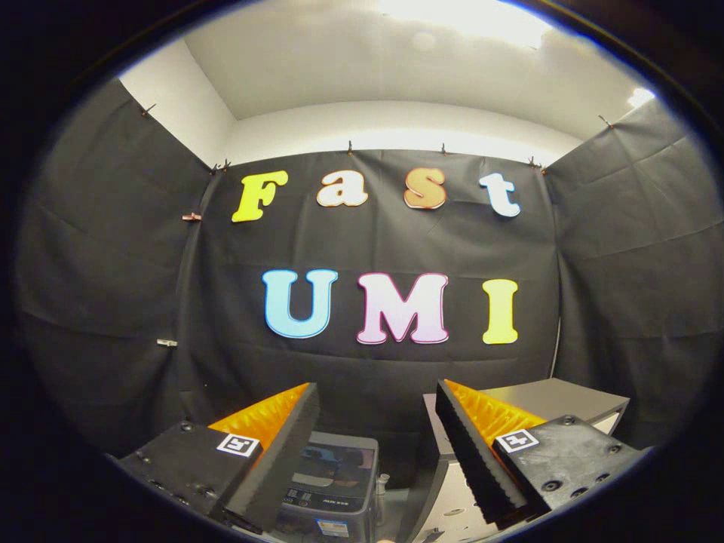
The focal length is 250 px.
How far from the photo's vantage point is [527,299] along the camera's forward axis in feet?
2.827

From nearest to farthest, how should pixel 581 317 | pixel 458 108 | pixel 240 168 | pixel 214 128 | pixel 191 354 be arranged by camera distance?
1. pixel 581 317
2. pixel 191 354
3. pixel 240 168
4. pixel 214 128
5. pixel 458 108

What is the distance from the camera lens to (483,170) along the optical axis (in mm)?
1089

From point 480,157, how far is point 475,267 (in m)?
0.769

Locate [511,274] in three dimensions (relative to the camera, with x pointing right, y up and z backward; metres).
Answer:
(0.626, -0.007, -0.903)

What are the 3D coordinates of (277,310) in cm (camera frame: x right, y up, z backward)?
(-33.4, -17.3, -92.8)

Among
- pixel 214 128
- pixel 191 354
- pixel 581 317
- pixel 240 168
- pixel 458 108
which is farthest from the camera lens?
pixel 458 108

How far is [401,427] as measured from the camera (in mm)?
749

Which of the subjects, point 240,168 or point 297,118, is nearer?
point 240,168

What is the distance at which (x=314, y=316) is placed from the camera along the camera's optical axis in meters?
0.913

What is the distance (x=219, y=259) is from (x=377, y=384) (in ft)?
3.013

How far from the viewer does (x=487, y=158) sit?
1.120 meters

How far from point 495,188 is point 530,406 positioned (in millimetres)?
1123

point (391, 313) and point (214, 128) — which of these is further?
point (214, 128)

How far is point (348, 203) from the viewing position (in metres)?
1.054

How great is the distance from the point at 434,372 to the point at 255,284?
0.815 m

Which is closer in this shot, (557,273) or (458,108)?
(557,273)

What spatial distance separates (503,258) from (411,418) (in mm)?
838

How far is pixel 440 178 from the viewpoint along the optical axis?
42.31 inches

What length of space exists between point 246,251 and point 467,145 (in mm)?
2092

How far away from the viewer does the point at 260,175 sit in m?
1.154

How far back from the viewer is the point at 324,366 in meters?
0.847

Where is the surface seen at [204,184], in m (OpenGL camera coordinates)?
(-0.909, 0.576, -1.117)
